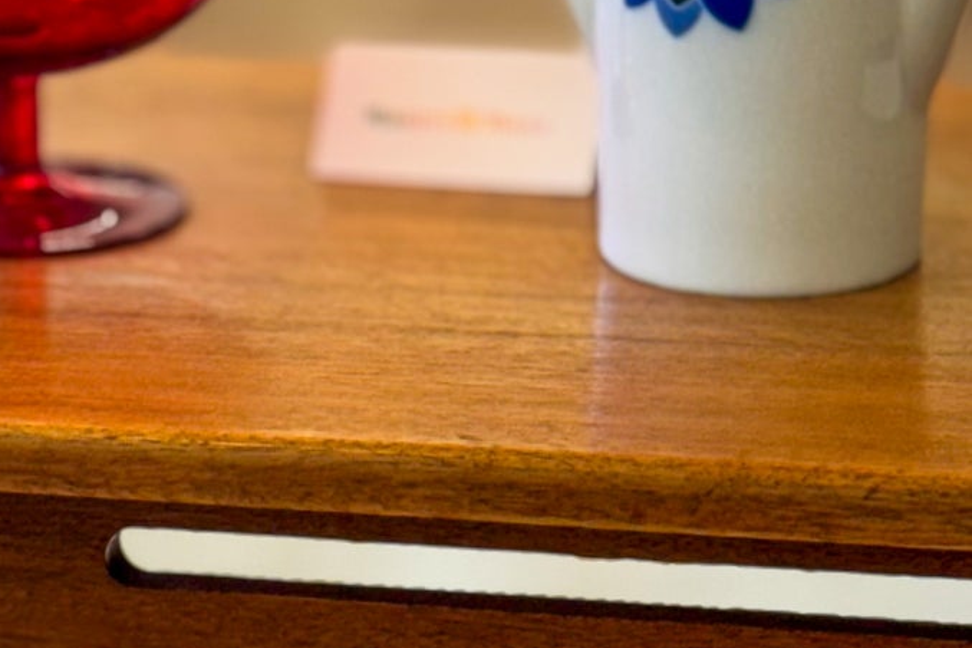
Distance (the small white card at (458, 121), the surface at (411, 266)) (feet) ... 0.4
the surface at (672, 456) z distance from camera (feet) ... 3.9
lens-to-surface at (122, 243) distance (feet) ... 4.5
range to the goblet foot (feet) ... 4.5
